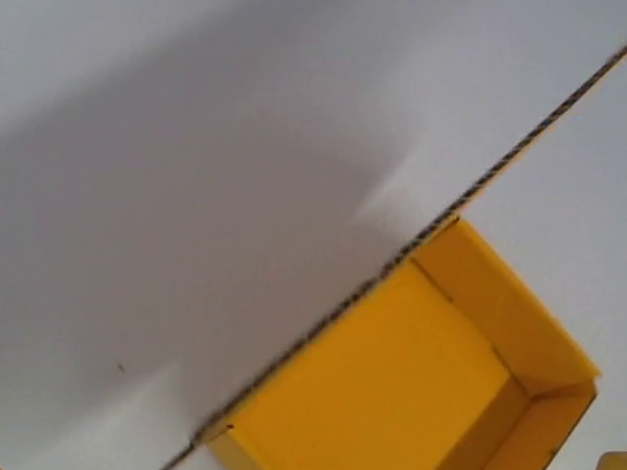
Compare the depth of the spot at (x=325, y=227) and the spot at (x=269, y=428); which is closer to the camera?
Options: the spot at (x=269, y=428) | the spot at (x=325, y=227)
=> the spot at (x=269, y=428)
